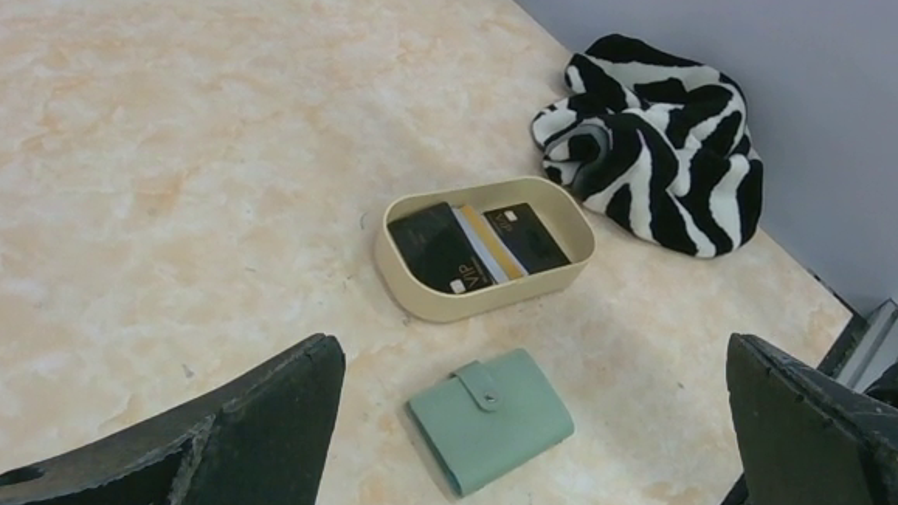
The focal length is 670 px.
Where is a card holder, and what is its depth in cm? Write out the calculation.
Pixel: (490, 415)
Opposite edges: (462, 369), (518, 465)
Size in pixels = √((518 − 462)² + (465 − 369)²) = 111 px
Real size ≈ 7.9 cm
Distance from the camera = focal length × real size ÷ size in pixels = 670 × 7.9 ÷ 111 = 47.7 cm
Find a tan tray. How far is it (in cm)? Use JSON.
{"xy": [441, 307], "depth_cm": 50.1}
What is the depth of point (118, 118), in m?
0.52
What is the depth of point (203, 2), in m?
0.64
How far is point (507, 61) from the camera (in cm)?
79.3
